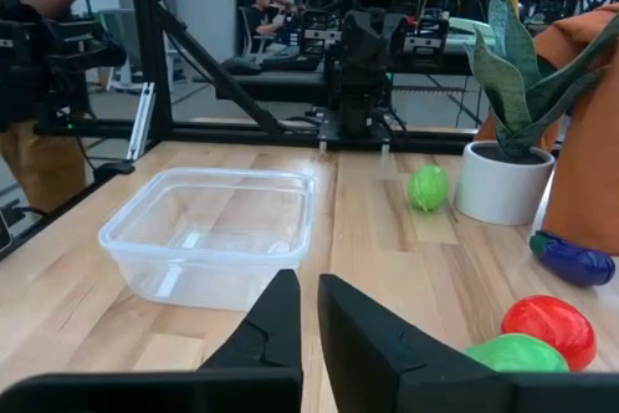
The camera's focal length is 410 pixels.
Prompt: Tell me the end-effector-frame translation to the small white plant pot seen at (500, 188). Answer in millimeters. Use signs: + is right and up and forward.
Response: (256, -70, 347)

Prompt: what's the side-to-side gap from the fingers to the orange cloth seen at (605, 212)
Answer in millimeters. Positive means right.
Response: 306

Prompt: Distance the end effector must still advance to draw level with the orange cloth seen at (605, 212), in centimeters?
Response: 26

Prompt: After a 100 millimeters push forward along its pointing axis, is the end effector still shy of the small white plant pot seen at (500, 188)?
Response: yes

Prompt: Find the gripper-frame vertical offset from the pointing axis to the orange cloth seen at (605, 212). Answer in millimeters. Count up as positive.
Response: -67

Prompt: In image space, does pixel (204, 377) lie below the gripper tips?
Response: yes

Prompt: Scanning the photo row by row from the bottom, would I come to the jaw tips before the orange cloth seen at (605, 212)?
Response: yes

